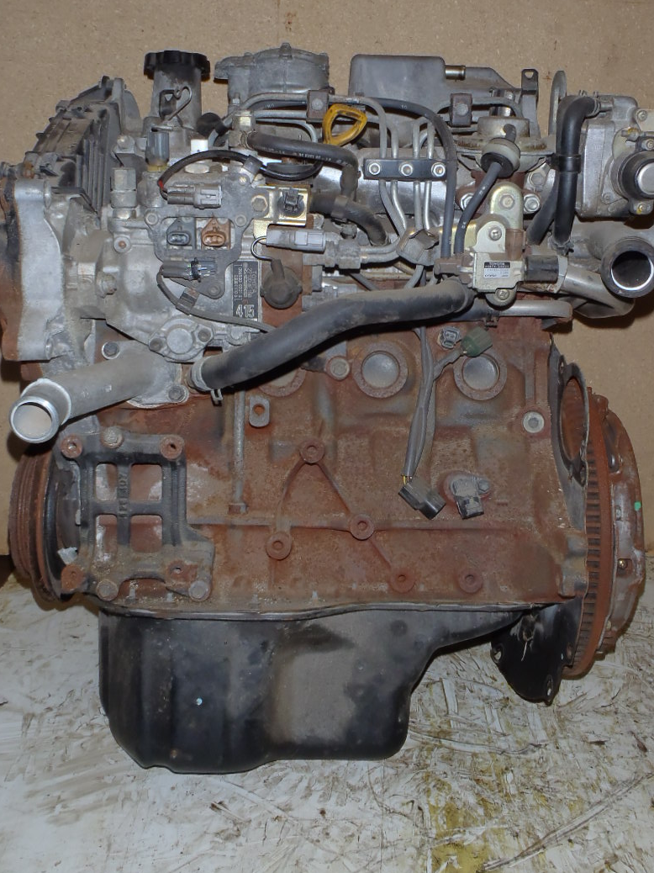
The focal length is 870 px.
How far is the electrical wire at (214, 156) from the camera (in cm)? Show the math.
Endpoints: (157, 185), (258, 159)
Physical size ≈ 9.1 cm
Size in pixels = sqrt((258 - 157)^2 + (185 - 159)^2) = 104 px
Depth = focal length * physical size / size in pixels = 870 * 9.1 / 104 = 76.1 cm
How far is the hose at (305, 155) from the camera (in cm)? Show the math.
Endpoints: (248, 134), (357, 188)
Physical size ≈ 10.9 cm
Size in pixels = sqrt((357 - 248)^2 + (188 - 134)^2) = 122 px
Depth = focal length * physical size / size in pixels = 870 * 10.9 / 122 = 77.7 cm
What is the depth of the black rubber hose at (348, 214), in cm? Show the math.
Endpoints: (312, 194), (387, 234)
Physical size ≈ 8.0 cm
Size in pixels = sqrt((387 - 312)^2 + (234 - 194)^2) = 85 px
Depth = focal length * physical size / size in pixels = 870 * 8.0 / 85 = 81.9 cm
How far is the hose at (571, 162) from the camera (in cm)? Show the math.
Endpoints: (587, 95), (555, 241)
Physical size ≈ 14.1 cm
Size in pixels = sqrt((587 - 555)^2 + (241 - 95)^2) = 149 px
Depth = focal length * physical size / size in pixels = 870 * 14.1 / 149 = 82.3 cm
